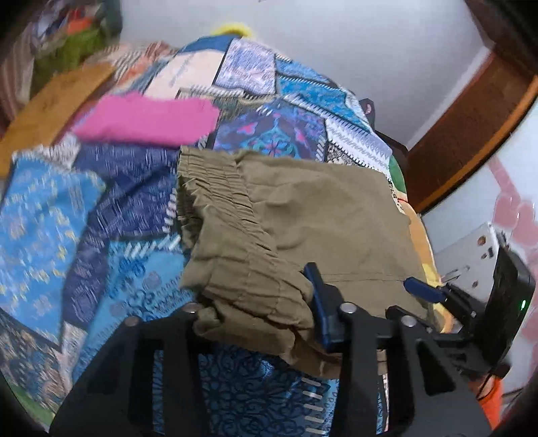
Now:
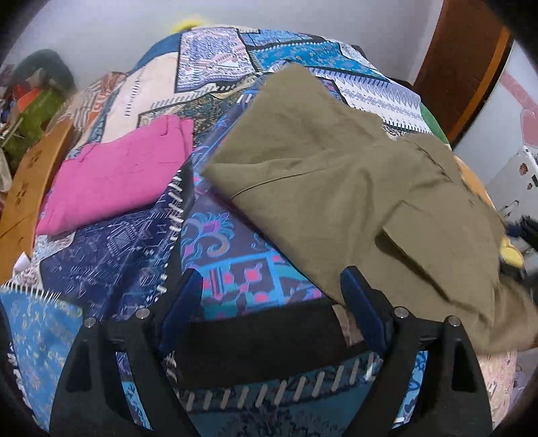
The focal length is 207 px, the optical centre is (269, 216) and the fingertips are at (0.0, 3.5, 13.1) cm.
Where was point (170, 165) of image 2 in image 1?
[200, 130]
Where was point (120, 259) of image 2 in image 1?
[150, 167]
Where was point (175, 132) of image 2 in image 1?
[208, 112]
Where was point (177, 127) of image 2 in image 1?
[210, 110]
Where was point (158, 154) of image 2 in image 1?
[193, 121]
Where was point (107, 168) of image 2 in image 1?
[151, 113]
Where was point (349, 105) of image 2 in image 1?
[327, 138]
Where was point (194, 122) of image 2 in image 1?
[220, 112]
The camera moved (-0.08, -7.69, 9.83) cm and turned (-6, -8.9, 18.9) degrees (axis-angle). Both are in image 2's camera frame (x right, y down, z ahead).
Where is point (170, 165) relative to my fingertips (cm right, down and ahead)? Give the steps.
Same point in image 1: (200, 130)
Lens distortion: too large to triangulate
Depth ≈ 20.2 cm
Right of the camera ≈ -10.8 cm
Down from the camera ≈ -5.5 cm
Offset = (right, down, depth) - fingertips = (-10.8, -5.5, 20.2) - (0.0, 3.5, 13.1) = (-10.8, -9.0, 7.1) cm
Would closing now pinch that exact spot? no
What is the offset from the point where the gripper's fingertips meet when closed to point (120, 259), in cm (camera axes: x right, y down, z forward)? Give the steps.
Same point in image 1: (150, 167)
Lens distortion: too large to triangulate
Depth ≈ 13.9 cm
Right of the camera ≈ -12.6 cm
Down from the camera ≈ 3.6 cm
Offset = (right, down, depth) - fingertips = (-12.6, 3.6, 13.9) - (0.0, 3.5, 13.1) = (-12.6, 0.1, 0.8) cm
Would closing now pinch that exact spot? no
